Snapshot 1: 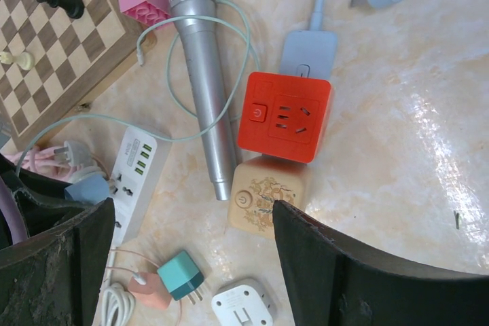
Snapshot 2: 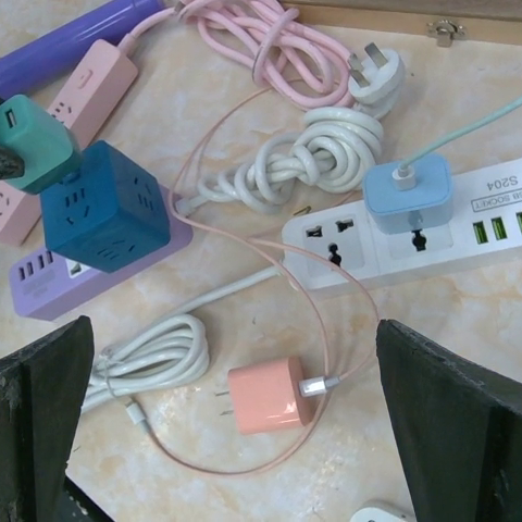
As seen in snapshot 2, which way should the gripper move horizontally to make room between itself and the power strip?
left
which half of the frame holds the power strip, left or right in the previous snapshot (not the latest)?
left
